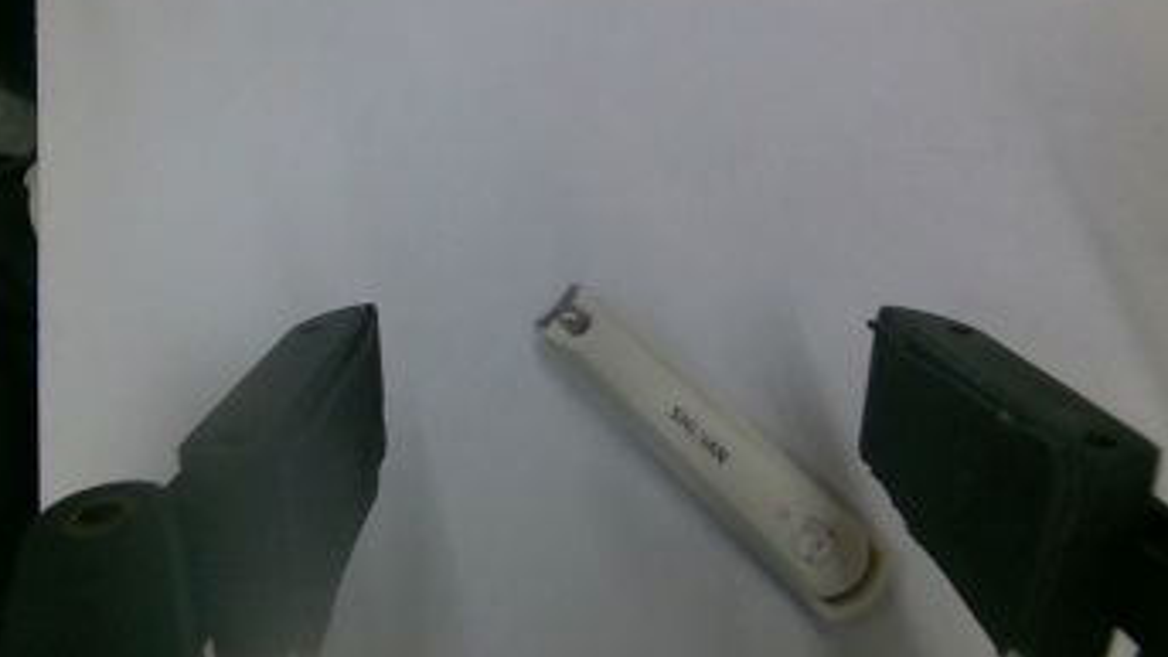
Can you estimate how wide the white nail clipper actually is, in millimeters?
14 millimetres.
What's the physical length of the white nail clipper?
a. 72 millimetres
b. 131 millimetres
a
